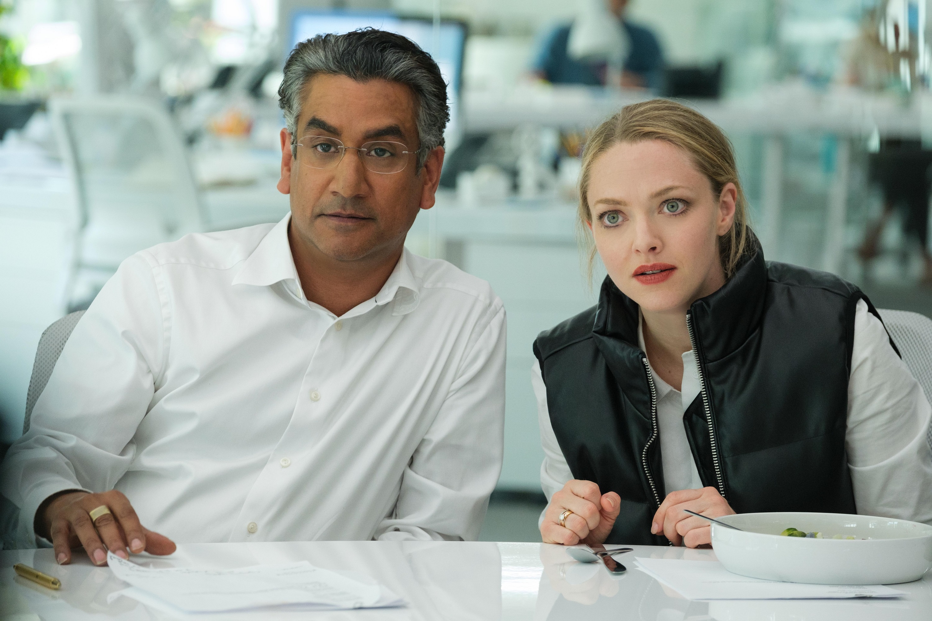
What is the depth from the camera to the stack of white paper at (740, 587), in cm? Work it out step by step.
Edge pixels: (657, 580), (893, 589)
True size parallel to the image plane ≈ 21.1 cm
Size in the image = √((893 − 657)² + (589 − 580)²) = 236 px
Focal length ≈ 2560 px
Depth = focal length × true size / size in the image = 2560 × 21.1 / 236 = 228.9 cm
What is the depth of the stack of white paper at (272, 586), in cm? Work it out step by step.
Edge pixels: (125, 581), (393, 594)
True size parallel to the image plane ≈ 23.7 cm
Size in the image = √((393 − 125)² + (594 − 581)²) = 268 px
Depth = focal length × true size / size in the image = 2560 × 23.7 / 268 = 226.4 cm
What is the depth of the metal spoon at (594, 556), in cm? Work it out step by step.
Edge pixels: (566, 550), (632, 550)
True size parallel to the image plane ≈ 6.2 cm
Size in the image = 632 − 566 = 66 px
Depth = focal length × true size / size in the image = 2560 × 6.2 / 66 = 240.5 cm
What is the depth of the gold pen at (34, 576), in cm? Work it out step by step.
Edge pixels: (13, 566), (60, 586)
True size parallel to the image plane ≈ 4.6 cm
Size in the image = √((60 − 13)² + (586 − 566)²) = 51 px
Depth = focal length × true size / size in the image = 2560 × 4.6 / 51 = 230.9 cm
